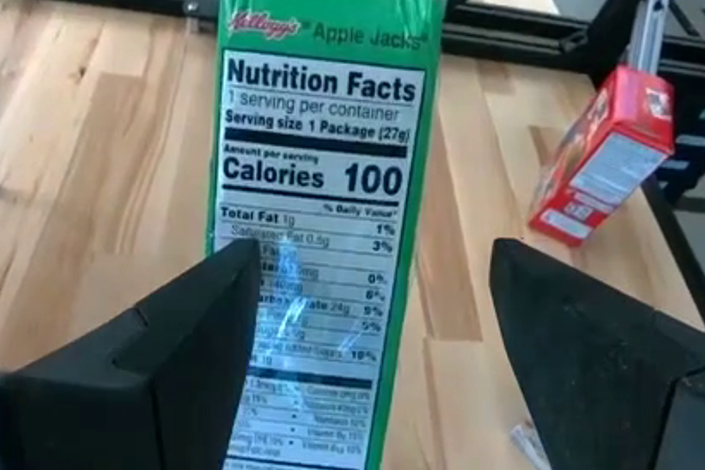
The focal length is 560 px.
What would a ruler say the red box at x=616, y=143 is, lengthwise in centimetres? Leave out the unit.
14
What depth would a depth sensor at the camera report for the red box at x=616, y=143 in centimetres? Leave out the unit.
36
